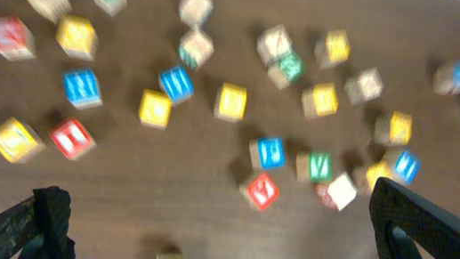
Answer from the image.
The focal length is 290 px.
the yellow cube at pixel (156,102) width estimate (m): 0.032
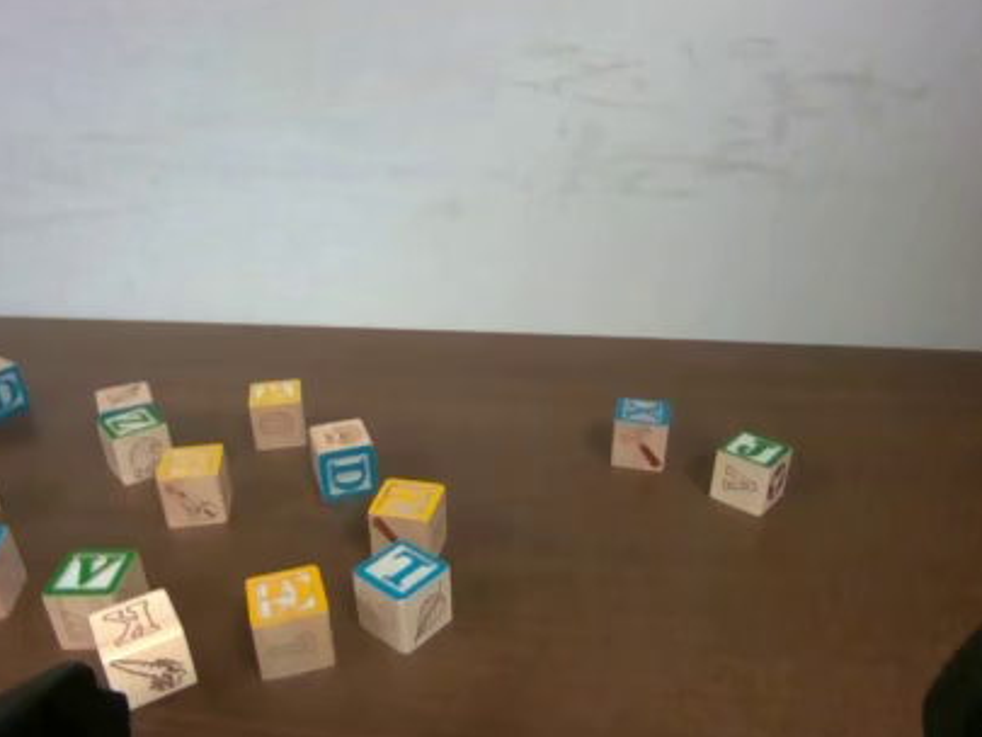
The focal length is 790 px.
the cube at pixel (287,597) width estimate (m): 0.029
